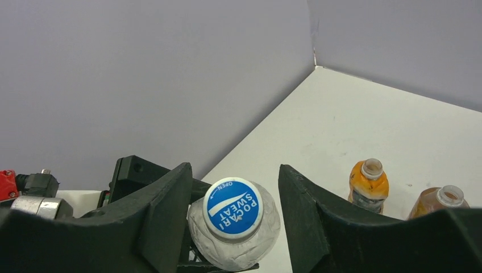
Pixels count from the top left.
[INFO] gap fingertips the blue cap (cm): 3.6
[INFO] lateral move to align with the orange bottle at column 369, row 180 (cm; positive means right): 21.6
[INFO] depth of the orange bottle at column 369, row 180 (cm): 40.2
